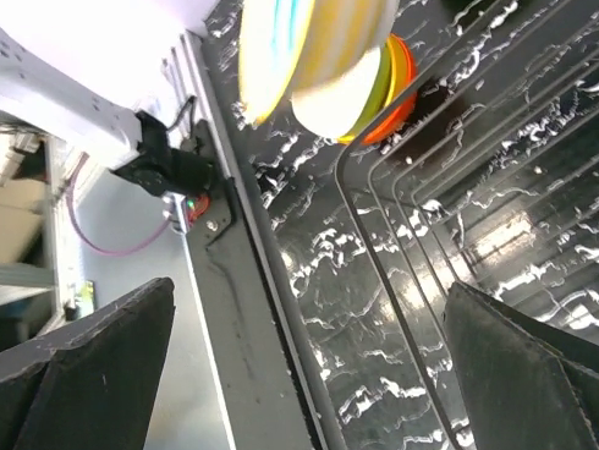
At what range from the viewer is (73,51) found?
2.713 feet

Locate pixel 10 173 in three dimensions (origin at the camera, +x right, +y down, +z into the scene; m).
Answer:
(-0.858, -0.154, 1.431)

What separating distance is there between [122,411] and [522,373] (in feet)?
0.291

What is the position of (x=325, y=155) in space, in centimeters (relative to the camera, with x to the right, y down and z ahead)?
(3.1, -8.1, 56.1)

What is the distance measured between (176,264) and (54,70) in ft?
1.081

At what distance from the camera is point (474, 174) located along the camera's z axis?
427mm

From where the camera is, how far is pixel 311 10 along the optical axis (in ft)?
0.592

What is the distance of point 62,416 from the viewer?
0.086m

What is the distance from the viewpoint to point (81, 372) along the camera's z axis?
0.093 m

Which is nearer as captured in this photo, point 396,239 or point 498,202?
point 498,202

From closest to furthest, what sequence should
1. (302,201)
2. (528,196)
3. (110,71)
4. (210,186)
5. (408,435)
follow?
(528,196)
(408,435)
(302,201)
(210,186)
(110,71)

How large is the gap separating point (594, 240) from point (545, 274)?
0.044 m

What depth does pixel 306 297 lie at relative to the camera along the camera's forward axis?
1.784 ft

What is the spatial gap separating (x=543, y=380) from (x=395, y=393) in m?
0.385

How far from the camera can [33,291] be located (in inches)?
95.25

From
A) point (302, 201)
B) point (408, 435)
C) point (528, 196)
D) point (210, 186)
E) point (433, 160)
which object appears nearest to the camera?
point (528, 196)

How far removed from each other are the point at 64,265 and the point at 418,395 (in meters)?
0.869

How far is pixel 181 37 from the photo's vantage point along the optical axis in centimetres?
85.1

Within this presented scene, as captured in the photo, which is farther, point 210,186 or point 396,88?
point 210,186

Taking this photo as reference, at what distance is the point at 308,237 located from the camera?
558 millimetres

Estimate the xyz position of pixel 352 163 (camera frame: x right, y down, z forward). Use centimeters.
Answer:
(5.9, -6.8, 53.0)

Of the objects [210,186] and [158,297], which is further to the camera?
[210,186]

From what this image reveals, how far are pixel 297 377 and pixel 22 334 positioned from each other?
2.608 m
